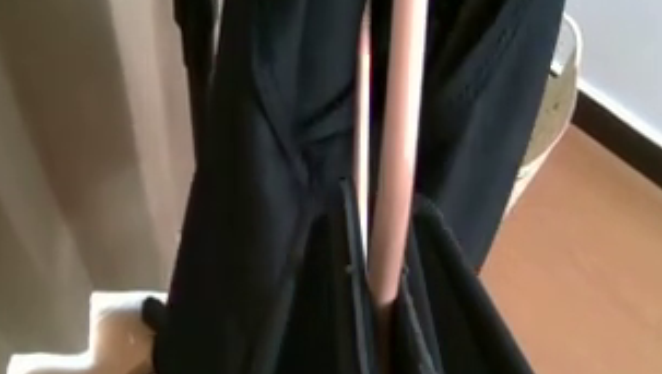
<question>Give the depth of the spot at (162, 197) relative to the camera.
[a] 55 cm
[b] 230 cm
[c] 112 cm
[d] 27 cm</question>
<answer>[c] 112 cm</answer>
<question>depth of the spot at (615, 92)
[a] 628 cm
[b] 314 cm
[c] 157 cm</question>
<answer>[c] 157 cm</answer>
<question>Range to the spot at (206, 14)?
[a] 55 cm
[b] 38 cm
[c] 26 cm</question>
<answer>[a] 55 cm</answer>
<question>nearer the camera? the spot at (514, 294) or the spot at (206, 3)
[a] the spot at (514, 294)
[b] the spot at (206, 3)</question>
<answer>[b] the spot at (206, 3)</answer>
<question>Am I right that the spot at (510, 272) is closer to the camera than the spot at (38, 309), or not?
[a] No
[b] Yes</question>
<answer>[a] No</answer>
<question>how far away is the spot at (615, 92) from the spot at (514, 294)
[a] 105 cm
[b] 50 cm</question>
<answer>[b] 50 cm</answer>
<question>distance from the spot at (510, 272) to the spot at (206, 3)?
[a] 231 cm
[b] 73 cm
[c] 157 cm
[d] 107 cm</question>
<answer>[d] 107 cm</answer>
